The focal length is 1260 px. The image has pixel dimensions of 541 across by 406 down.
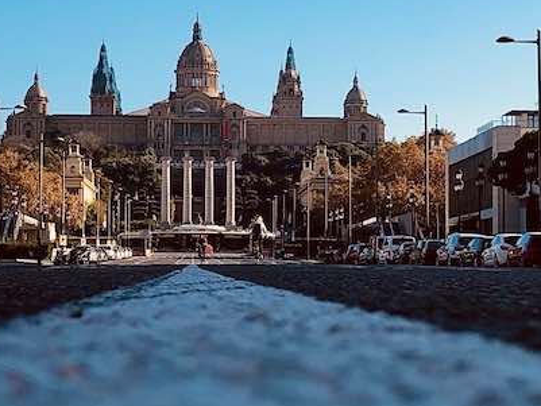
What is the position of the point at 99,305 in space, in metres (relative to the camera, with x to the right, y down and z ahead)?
(-0.64, 0.38, 4.70)

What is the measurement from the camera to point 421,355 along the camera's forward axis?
7.04 feet

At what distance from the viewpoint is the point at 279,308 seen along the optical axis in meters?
4.49

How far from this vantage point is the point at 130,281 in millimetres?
9982

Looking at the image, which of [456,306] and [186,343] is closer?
[186,343]

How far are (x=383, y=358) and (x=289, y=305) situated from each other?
283cm

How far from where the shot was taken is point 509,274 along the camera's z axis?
11.9 meters

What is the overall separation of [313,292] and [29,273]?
16.5 ft

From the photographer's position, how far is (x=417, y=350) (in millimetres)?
2300

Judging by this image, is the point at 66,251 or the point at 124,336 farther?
the point at 66,251

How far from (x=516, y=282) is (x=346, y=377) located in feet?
24.4

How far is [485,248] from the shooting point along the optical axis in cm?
4546

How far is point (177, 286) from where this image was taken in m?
7.87

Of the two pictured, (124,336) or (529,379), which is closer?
(529,379)

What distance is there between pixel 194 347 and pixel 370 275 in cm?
914

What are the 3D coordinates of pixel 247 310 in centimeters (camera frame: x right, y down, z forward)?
(-8, 36, 415)

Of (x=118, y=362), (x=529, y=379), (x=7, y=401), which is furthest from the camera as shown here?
(x=118, y=362)

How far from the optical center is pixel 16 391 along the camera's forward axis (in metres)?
1.50

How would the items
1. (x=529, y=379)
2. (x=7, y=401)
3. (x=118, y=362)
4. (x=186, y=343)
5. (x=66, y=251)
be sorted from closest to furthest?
(x=7, y=401)
(x=529, y=379)
(x=118, y=362)
(x=186, y=343)
(x=66, y=251)

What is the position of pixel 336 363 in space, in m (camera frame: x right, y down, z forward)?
(0.10, 0.25, 1.98)

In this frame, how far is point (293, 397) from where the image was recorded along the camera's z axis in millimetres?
1416

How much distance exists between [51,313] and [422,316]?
3.84 ft

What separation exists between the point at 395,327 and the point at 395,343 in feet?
2.42
